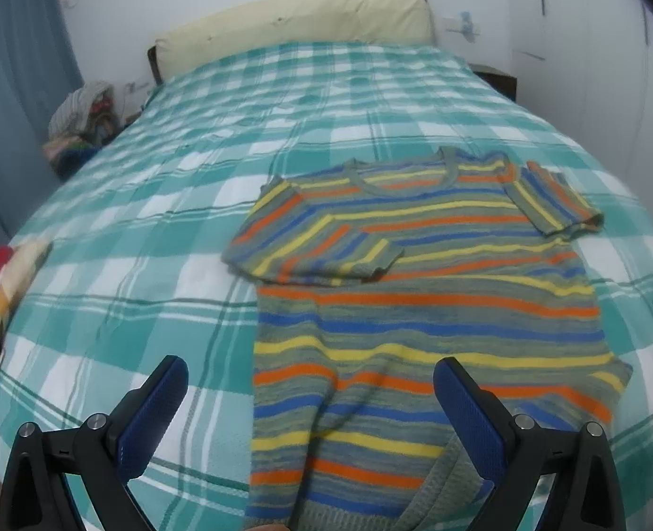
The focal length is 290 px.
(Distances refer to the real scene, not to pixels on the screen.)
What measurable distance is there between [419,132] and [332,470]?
527 mm

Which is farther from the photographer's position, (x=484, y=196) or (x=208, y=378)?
(x=484, y=196)

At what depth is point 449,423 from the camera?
6.67 inches

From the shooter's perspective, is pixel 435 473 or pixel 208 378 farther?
pixel 208 378

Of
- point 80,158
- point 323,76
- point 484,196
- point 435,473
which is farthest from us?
point 80,158

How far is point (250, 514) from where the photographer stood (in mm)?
130

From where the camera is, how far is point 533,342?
19.9 cm

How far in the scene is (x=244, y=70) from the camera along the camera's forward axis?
1.169m

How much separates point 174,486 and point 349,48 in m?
1.592

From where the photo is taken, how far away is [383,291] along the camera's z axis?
0.819ft

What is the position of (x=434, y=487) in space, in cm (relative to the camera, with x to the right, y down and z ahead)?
(7.1, 13.8, 13.5)

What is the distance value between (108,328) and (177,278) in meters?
0.110

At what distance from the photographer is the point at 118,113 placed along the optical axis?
157.2 cm

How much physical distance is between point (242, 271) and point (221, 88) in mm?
1260

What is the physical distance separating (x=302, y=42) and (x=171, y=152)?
103.5 centimetres

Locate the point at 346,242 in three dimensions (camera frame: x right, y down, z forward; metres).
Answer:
(0.022, -0.025, 0.319)

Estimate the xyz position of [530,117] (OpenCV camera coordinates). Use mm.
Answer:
(534, -386, 546)

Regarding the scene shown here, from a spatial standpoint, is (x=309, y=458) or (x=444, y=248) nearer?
(x=309, y=458)

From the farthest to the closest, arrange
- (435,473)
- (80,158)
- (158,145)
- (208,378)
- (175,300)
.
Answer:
(80,158) > (158,145) > (175,300) > (208,378) > (435,473)

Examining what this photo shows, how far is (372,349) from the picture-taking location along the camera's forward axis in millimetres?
222

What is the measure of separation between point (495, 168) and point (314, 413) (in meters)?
0.406

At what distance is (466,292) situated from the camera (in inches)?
9.07

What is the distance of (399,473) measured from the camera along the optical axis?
0.151m
